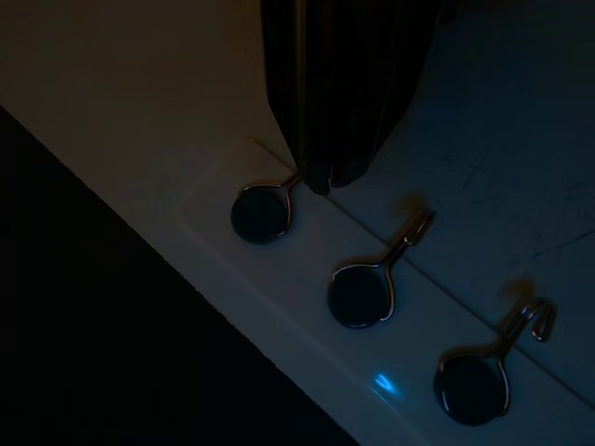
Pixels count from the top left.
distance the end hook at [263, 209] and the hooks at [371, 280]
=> They're about 4.2 cm apart.
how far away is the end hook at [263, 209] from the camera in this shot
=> It's about 12.4 cm away.
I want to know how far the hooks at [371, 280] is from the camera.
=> Close to 11.6 cm.
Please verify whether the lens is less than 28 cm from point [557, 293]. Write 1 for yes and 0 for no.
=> 1
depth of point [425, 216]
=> Roughly 12.0 cm from the viewpoint.
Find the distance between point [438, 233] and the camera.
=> Point [438, 233] sits about 11.9 cm away.
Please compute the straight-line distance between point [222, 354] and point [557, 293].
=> Roughly 11.0 cm in a straight line.
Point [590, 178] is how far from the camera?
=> About 11.5 cm from the camera.
